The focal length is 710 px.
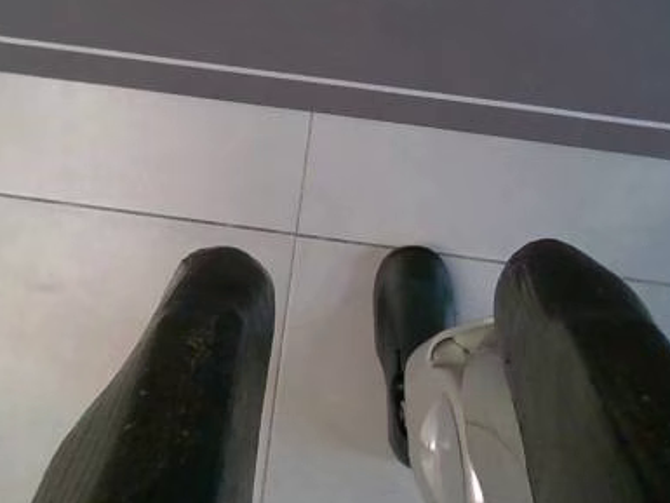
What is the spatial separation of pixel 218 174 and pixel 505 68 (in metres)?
0.27

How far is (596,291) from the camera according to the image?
0.276 ft

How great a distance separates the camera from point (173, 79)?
619 mm

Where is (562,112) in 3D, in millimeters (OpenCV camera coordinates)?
(198, -121, 614)

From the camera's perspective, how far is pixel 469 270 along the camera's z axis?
2.064 ft

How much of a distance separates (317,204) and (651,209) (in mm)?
294

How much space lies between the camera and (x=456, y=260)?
0.63 m

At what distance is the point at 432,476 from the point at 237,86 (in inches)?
15.90

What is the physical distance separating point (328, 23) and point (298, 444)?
1.222ft

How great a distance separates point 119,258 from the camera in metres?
0.64

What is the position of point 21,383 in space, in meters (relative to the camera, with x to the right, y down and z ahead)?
(-0.286, 0.120, 0.647)

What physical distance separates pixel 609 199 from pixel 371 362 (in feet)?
0.84

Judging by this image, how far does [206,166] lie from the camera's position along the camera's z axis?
2.068ft

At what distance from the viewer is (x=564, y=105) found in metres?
0.61

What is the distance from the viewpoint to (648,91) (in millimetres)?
610

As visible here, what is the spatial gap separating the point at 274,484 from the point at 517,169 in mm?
356

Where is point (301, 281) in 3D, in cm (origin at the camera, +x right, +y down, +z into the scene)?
(-3.0, 2.6, 63.6)

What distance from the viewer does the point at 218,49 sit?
24.19 inches
